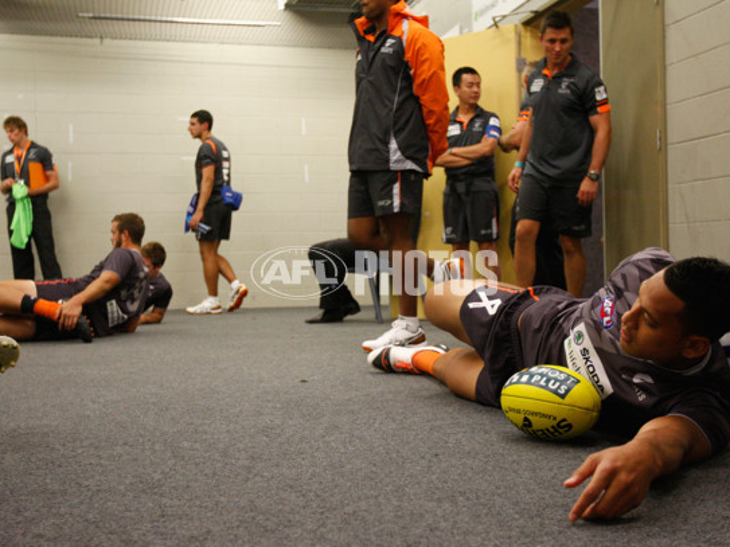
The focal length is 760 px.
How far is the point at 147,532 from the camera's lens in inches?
45.8

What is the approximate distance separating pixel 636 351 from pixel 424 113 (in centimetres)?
197

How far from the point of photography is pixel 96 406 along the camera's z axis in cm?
224

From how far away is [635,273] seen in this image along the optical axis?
5.53ft

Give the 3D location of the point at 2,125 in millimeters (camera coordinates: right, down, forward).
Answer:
(-3441, -1402, 7229)

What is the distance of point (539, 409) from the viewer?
163 cm

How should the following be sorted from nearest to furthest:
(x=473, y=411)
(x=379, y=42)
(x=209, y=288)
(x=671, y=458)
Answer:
1. (x=671, y=458)
2. (x=473, y=411)
3. (x=379, y=42)
4. (x=209, y=288)

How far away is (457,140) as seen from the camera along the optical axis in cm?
493

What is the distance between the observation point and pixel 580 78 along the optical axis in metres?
3.81

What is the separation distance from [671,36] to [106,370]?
10.2ft

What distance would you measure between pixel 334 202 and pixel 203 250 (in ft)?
5.71

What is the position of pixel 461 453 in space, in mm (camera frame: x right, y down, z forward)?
(208, 387, 1621)

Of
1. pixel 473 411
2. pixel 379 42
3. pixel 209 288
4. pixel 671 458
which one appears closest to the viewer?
pixel 671 458

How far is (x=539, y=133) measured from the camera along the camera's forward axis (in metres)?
3.92

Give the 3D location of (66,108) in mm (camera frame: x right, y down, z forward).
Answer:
(-2891, -1602, 7377)

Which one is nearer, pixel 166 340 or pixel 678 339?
pixel 678 339

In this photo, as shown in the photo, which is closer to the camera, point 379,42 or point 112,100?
point 379,42

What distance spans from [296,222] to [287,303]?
847mm

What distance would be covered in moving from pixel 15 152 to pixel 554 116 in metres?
5.22

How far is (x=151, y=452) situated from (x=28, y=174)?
6.04 meters

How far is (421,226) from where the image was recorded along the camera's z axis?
216 inches

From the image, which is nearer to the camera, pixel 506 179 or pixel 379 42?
pixel 379 42

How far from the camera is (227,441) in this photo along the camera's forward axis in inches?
69.6
